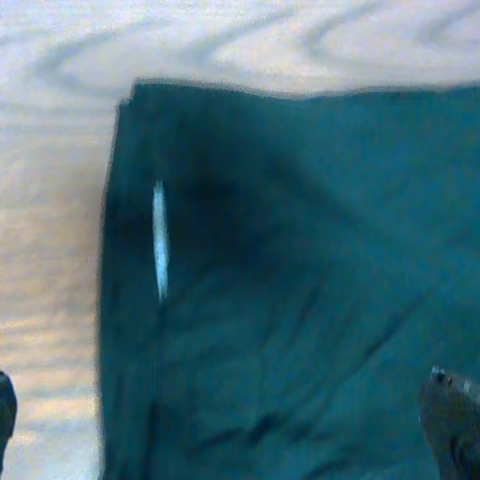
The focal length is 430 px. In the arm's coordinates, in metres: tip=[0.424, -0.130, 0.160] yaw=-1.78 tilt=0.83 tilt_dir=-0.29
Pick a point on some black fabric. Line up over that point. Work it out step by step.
Black fabric: at (407, 224)
Going straight down, the gripper lands at: (190, 401)
Error right in the picture ≈ 0.146 m
Error up in the picture ≈ 0.118 m
Picture right, in the arm's axes = (cos(yaw), sin(yaw)) = (cos(-1.78), sin(-1.78)) = (-0.208, -0.978)
Picture up, in the arm's axes = (-sin(yaw), cos(yaw)) = (0.978, -0.208)
Move = error right × picture right + error up × picture up = 0.146 × (-0.208, -0.978) + 0.118 × (0.978, -0.208) = (0.085, -0.167) m
New position = tip + move = (0.424, -0.130) + (0.085, -0.167) = (0.509, -0.297) m
Length of the move = √(0.085² + (-0.167)²) = 0.187 m
Lined up before the move (within 0.02 m)? 0.187 ≥ 0.02, so no
